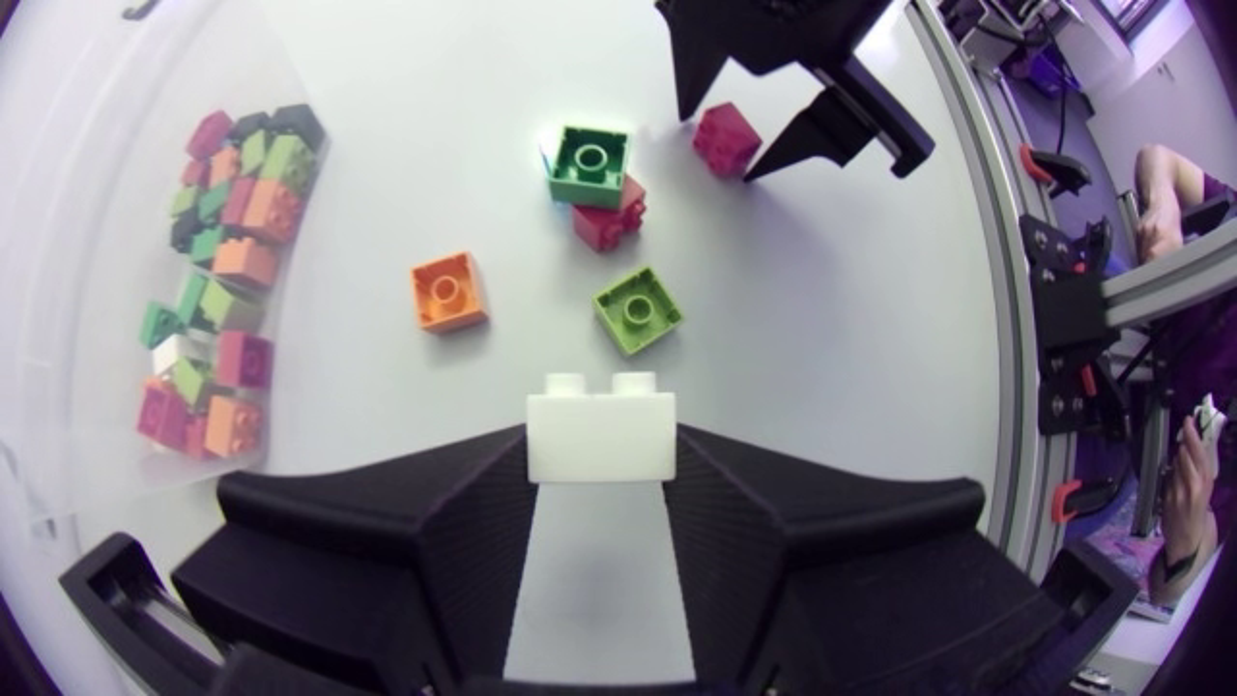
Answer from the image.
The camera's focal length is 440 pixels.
length of the white brick at [602, 418] (cm)	3
lens-to-white brick at [602, 418] distance (cm)	10
